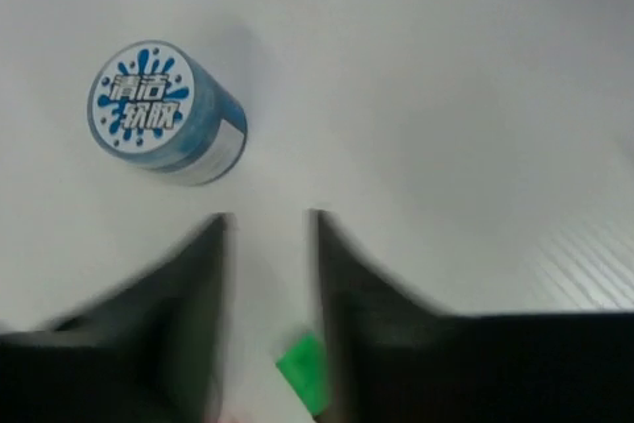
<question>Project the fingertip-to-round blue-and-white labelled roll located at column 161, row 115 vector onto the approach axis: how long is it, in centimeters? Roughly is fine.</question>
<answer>10 cm</answer>
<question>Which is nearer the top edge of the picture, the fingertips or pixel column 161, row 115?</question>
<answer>pixel column 161, row 115</answer>
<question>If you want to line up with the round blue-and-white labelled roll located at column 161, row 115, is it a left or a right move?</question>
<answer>left</answer>
